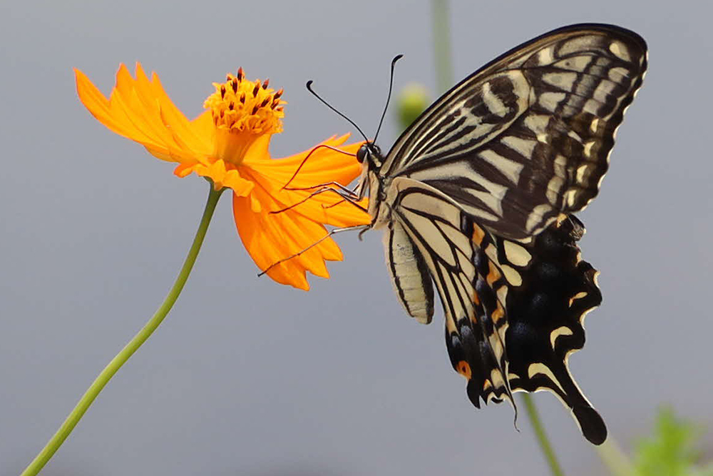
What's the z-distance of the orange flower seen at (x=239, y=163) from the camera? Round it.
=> 23 centimeters
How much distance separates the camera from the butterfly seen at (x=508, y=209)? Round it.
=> 22 centimeters
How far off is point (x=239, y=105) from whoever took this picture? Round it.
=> 23 centimeters
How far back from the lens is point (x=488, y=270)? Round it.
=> 24 centimeters
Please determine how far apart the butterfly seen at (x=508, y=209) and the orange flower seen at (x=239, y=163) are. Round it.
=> 5 centimeters
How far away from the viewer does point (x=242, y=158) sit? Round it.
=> 23 centimeters
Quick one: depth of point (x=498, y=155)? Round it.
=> 23 centimeters
